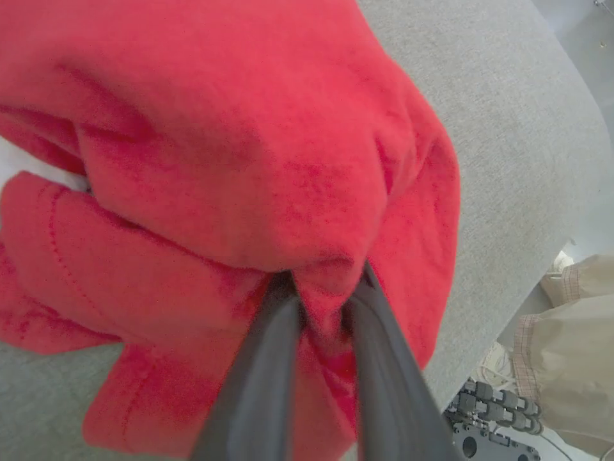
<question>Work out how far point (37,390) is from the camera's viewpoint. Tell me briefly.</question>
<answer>Its depth is about 10.0cm.</answer>
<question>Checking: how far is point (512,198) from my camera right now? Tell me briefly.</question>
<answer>The depth is 22.8cm.</answer>
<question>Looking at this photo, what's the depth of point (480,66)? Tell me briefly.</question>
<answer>23.6cm.</answer>
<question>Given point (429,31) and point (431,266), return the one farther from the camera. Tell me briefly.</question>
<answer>Point (429,31) lies farther out.</answer>
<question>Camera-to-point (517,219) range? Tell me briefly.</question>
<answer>I'd estimate 22.5cm.</answer>
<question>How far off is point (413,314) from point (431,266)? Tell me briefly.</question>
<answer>2.3cm or so.</answer>
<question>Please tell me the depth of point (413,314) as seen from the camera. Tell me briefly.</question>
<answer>Point (413,314) sits about 13.2cm away.</answer>
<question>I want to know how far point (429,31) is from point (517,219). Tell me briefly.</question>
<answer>I'd say 15.4cm.</answer>
